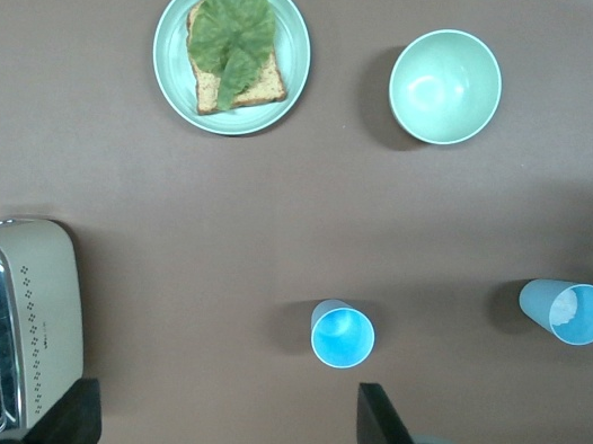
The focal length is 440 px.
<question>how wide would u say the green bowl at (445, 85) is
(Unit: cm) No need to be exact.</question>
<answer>roughly 14cm</answer>
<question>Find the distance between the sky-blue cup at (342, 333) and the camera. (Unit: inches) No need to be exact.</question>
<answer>The depth is 23in.</answer>
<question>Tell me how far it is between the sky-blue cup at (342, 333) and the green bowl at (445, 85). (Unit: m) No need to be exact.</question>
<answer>0.35m</answer>
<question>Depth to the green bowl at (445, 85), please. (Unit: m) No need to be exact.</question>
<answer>0.56m, roughly.</answer>
